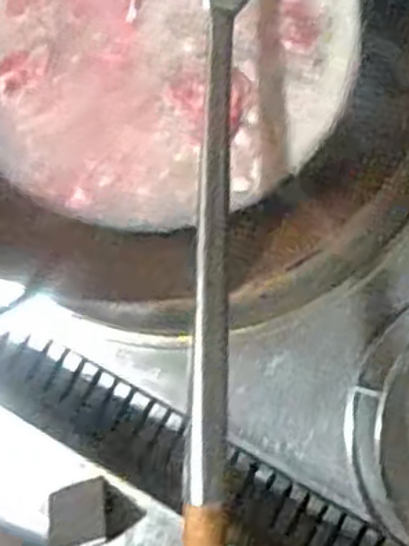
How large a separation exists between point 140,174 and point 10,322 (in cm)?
20.4

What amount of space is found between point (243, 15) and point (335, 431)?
1.110ft

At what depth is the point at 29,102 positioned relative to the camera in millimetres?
574

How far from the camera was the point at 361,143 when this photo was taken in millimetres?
557

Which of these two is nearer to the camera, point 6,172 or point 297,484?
point 6,172

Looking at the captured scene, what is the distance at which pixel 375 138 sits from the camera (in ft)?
1.827

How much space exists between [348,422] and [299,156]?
0.768ft

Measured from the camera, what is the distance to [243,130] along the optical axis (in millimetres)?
564

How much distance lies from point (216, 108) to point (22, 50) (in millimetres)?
162

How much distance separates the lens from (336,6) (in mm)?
562

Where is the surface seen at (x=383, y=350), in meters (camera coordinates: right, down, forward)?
(0.146, 0.062, 0.663)

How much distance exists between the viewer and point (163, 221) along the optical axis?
1.874 ft

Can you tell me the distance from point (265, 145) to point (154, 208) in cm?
9.0

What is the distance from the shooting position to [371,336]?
2.176 ft

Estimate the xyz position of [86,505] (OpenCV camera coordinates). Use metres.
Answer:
(-0.080, 0.156, 0.585)

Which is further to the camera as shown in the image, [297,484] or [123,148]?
[297,484]

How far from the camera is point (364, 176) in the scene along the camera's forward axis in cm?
57.0

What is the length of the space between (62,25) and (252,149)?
16.6 centimetres

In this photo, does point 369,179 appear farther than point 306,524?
No

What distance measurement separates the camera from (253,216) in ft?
1.853

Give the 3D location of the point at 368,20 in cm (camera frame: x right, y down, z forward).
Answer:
(11.7, -18.1, 55.6)
